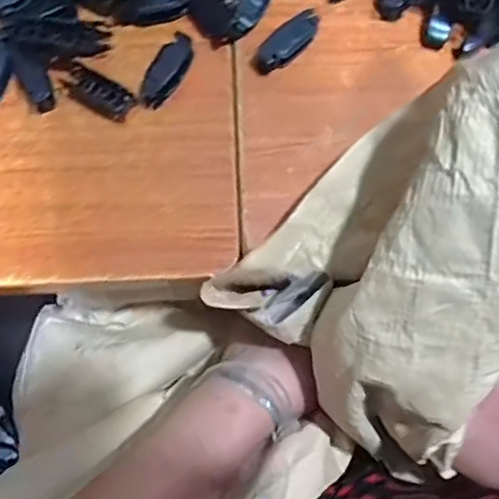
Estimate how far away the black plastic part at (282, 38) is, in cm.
37.3
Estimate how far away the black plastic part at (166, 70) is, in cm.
36.9
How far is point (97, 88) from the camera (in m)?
0.357
